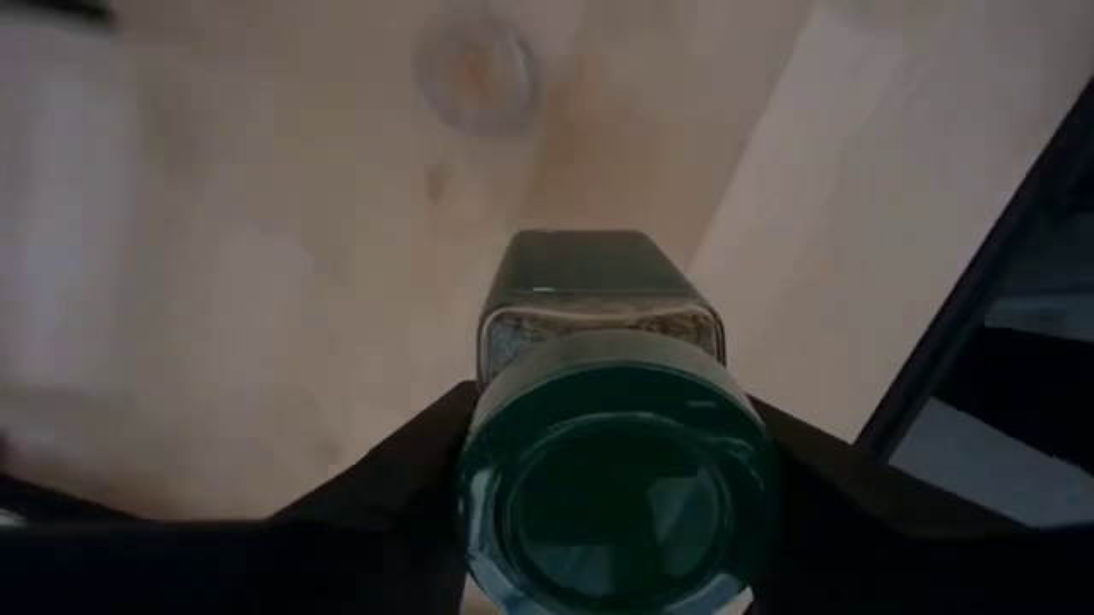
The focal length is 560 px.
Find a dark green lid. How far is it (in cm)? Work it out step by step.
Location: (602, 369)
Endpoints: (460, 472), (776, 472)
Apparent span = 776 - 460 = 316 px
Physical span ≈ 4.2 cm
Distance from the camera = focal length × physical span / apparent span = 560 × 4.2 / 316 = 7.4 cm
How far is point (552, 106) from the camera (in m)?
0.238
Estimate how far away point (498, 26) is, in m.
0.229
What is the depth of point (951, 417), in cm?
27.8
